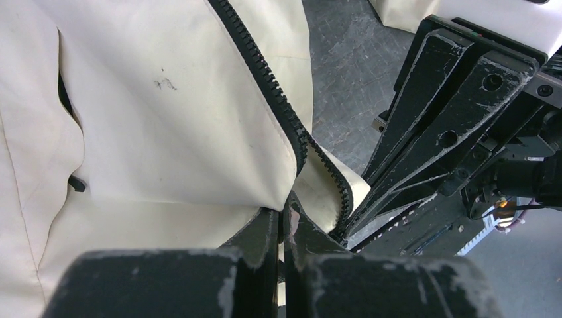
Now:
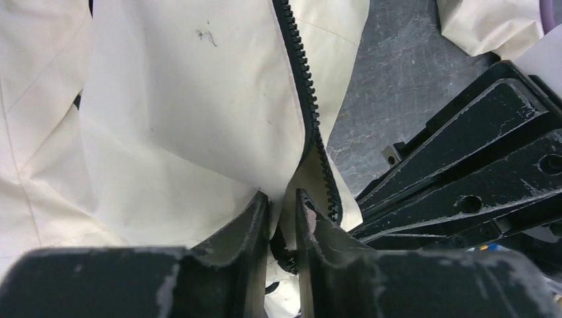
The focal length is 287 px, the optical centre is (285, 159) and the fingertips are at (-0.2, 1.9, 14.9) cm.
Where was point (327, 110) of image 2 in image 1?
[302, 120]
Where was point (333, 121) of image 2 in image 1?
[310, 130]
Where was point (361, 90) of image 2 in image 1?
[327, 95]
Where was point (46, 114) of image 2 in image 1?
[51, 204]
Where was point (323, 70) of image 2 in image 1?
[286, 88]
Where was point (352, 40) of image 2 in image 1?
[303, 57]
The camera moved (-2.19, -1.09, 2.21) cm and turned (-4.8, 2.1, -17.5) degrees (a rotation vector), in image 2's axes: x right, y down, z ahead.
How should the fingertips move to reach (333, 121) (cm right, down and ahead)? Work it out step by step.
In image 1: (310, 130)
Lens distortion: small
Corrected for the turn = (310, 130) rotated by (4.8, -2.1, 17.5) degrees = (311, 113)
Shift in x = 311 − 333 = -22 px
Pixels from centre = 311 − 285 = 26 px
Depth = (focal length × move right − pixels from centre × move ahead) / shift = (287 × (-2.19) − 26 × 2.21) / (-22) = (-628.53 − 57.46) / (-22) = -685.99 / (-22) = 31.2 cm
Right of the camera = (x − centre x) × depth / focal length = (333 − 285) × 31.2 / 287 = 5.2 cm
Down from the camera = (y − centre y) × depth / focal length = (121 − 159) × 31.2 / 287 = -4.1 cm
Offset = (right, down, depth) − fingertips = (5.2, -4.1, 31.2) − (-0.2, 1.9, 14.9) = (5.4, -6.0, 16.3) cm
Between the fingers? no
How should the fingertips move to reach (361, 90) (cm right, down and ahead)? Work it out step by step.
In image 1: (327, 95)
Lens distortion: small
Corrected for the turn = (327, 95) rotated by (4.8, -2.1, 17.5) degrees = (338, 84)
Shift in x = 338 − 361 = -23 px
Pixels from centre = 338 − 285 = 53 px
Depth = (focal length × move right − pixels from centre × move ahead) / shift = (287 × (-2.19) − 53 × 2.21) / (-23) = (-628.53 − 117.13) / (-23) = -745.66 / (-23) = 32.4 cm
Right of the camera = (x − centre x) × depth / focal length = (361 − 285) × 32.4 / 287 = 8.6 cm
Down from the camera = (y − centre y) × depth / focal length = (90 − 159) × 32.4 / 287 = -7.8 cm
Offset = (right, down, depth) − fingertips = (8.6, -7.8, 32.4) − (-0.2, 1.9, 14.9) = (8.8, -9.7, 17.5) cm
Between the fingers? no
